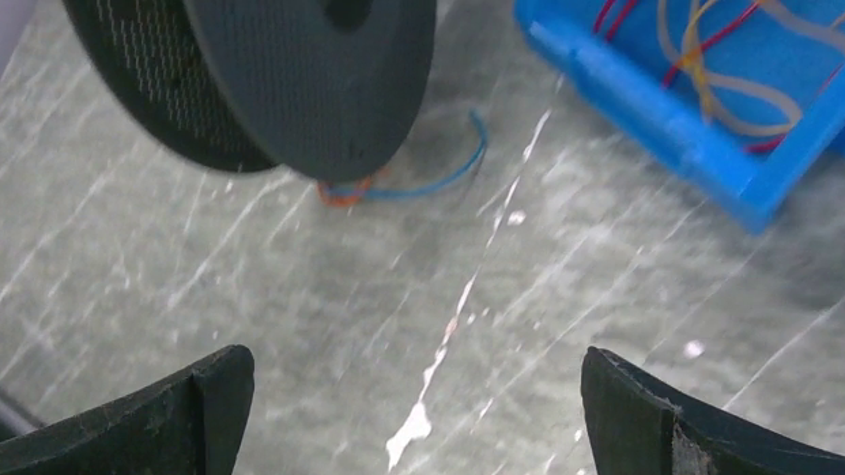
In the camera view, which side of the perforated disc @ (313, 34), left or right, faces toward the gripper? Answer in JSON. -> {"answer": "right"}
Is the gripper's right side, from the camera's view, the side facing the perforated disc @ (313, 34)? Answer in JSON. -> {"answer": "no"}
